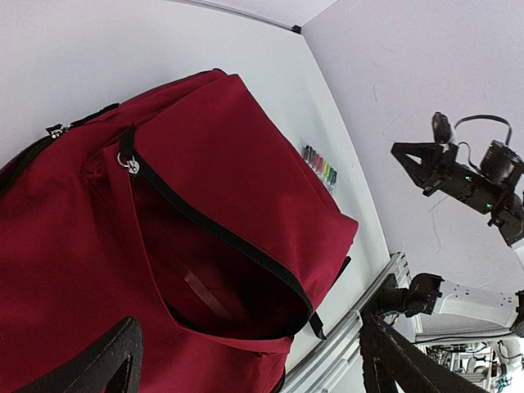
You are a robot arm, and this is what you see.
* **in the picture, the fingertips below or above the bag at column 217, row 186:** below
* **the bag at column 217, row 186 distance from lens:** 19.9 cm
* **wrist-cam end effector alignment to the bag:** left 2.8 cm / up 0.5 cm
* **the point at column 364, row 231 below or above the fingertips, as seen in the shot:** above
